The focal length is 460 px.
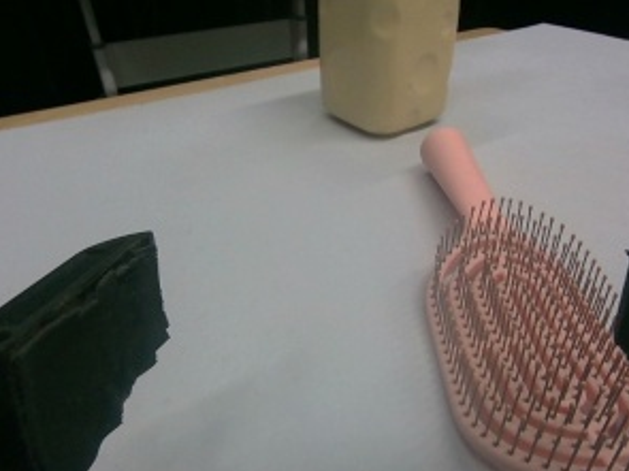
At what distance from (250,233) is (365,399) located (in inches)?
4.72

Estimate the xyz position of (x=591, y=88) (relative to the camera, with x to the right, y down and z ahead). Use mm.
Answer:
(270, -143, 431)

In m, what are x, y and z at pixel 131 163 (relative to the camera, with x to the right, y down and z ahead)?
(-0.127, -0.050, 0.330)

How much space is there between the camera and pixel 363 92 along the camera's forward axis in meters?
0.34

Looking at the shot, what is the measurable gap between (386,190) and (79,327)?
23.9cm

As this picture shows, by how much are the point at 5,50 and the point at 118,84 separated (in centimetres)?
33.8

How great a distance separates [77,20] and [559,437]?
1.82 metres

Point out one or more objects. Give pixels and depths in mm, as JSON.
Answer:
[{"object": "cup", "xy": [389, 50], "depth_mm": 308}, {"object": "brush", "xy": [536, 342], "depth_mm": 173}]

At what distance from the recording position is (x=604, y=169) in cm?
30.2

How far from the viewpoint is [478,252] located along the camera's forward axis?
20.6 centimetres

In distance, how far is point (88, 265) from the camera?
0.258 feet

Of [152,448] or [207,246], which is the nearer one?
[152,448]

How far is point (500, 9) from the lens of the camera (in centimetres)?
83.5

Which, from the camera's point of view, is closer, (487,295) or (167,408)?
(167,408)

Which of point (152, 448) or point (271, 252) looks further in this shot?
point (271, 252)

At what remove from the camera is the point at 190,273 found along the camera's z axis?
232 millimetres

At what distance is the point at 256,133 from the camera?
1.198 ft

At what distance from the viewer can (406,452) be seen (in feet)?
0.50
